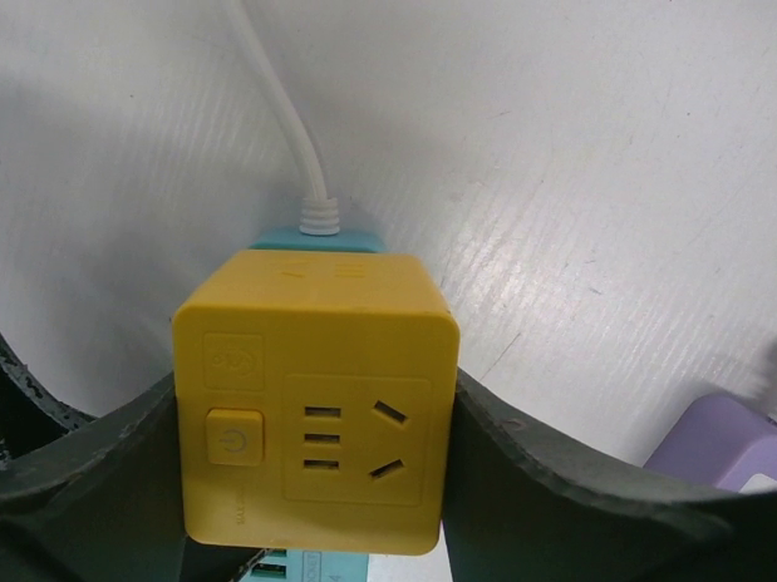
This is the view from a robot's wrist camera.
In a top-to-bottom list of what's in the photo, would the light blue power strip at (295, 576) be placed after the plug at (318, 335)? yes
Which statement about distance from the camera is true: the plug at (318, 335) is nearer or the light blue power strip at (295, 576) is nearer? the plug is nearer
